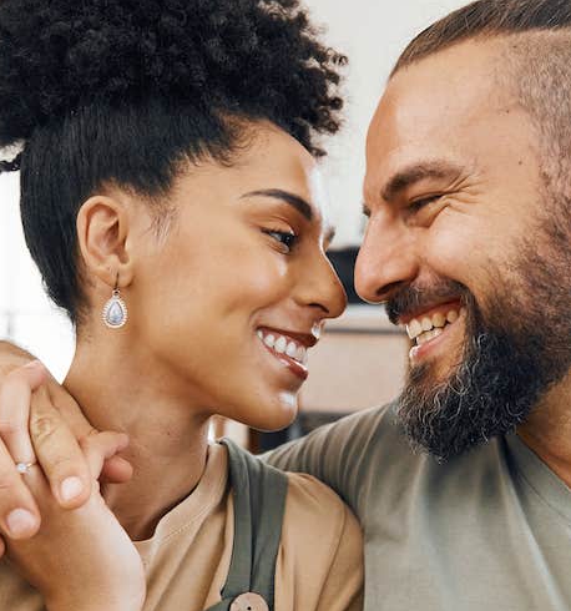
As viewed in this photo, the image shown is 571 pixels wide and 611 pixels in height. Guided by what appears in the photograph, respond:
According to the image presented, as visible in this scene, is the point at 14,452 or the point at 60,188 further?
the point at 60,188

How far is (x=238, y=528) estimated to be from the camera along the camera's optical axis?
116 cm

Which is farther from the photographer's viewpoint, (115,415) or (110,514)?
(115,415)

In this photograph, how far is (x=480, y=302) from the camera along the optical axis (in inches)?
46.3

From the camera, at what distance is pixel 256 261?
118cm

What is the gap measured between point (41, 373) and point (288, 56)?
584 mm

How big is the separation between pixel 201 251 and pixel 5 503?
1.31 ft

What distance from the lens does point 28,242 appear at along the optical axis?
4.44 feet

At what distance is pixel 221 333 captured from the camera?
3.89 feet

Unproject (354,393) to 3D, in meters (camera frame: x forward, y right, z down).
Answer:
(4.08, 0.30, 0.38)

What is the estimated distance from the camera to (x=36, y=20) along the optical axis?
1265mm

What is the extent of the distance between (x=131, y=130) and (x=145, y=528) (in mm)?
506

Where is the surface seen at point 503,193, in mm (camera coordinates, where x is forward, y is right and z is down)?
(1185, 272, -139)

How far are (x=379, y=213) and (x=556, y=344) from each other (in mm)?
307

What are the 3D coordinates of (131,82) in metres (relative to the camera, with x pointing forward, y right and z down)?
(1.25, -0.20, -0.28)

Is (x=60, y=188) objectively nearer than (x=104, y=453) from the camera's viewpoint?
No

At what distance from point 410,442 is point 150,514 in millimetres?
347

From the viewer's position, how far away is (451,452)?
118 cm

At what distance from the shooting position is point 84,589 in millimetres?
978

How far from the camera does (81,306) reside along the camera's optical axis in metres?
1.30

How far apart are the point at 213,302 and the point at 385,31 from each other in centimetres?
553
